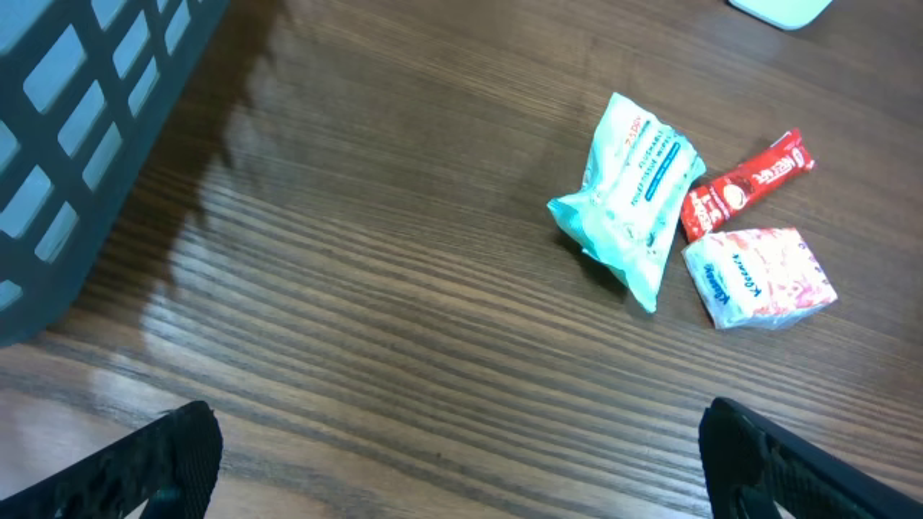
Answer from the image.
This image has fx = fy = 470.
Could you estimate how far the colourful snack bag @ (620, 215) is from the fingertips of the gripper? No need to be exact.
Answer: 0.19m
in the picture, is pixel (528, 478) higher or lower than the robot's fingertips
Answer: lower
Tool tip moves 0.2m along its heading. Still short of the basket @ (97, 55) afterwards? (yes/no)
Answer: no
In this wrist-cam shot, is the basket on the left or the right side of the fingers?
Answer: left
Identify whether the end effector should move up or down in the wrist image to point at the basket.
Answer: up
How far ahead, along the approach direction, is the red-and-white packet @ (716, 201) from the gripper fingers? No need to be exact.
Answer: 0.22m
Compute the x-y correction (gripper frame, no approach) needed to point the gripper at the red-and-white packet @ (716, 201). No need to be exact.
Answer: right by 0.17m / down by 0.03m
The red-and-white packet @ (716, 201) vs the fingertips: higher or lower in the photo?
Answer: higher
